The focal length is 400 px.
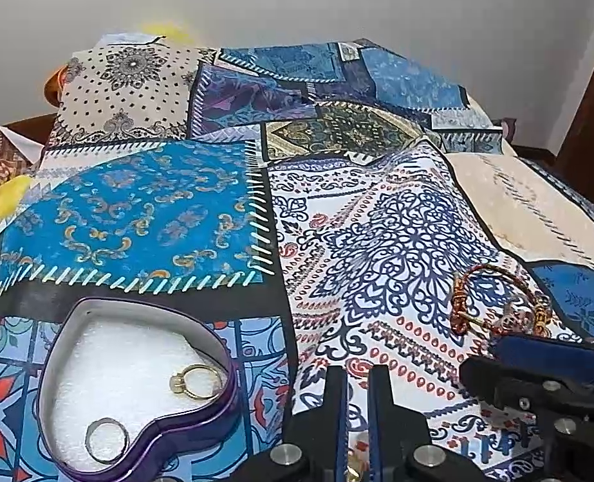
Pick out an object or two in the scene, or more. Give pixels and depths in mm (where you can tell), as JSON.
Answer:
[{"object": "small gold ring", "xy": [354, 471]}, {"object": "bedspread", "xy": [390, 224], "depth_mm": 250}, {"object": "purple heart-shaped tin", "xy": [147, 464], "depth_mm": 141}, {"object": "silver ring", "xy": [106, 439]}]

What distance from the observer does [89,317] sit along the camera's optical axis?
0.197 m

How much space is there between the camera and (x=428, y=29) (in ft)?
4.688

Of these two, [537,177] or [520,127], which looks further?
[520,127]

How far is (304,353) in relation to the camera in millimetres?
197

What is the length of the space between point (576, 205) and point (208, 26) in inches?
52.84

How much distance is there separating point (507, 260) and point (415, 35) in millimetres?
1526

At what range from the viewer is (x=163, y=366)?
0.180m

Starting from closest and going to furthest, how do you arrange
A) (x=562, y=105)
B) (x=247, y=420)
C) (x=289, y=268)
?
(x=247, y=420) < (x=289, y=268) < (x=562, y=105)

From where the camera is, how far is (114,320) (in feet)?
0.652

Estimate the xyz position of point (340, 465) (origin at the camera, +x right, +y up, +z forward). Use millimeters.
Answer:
(8, -49, 77)

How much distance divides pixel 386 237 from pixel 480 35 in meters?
1.709

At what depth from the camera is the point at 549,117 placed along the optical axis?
6.058 feet

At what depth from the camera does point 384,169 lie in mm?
347

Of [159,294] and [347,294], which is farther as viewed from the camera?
[159,294]

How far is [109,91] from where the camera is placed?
1.712 ft

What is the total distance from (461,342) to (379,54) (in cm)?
75.9

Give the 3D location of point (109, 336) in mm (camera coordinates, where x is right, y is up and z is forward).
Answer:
(-102, -48, 191)
